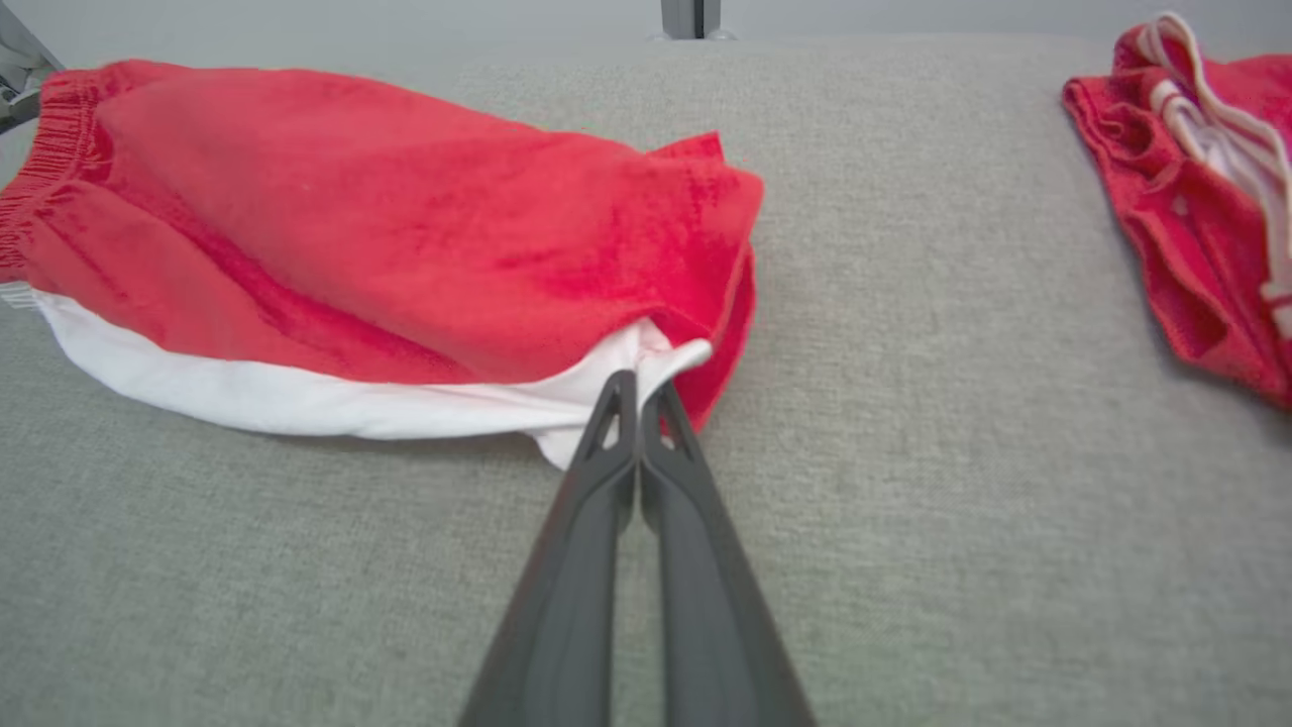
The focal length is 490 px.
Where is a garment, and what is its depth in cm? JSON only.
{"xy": [404, 232], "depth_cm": 14.3}
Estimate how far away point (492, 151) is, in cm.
14.9
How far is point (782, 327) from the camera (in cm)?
15.4
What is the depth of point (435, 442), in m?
0.147
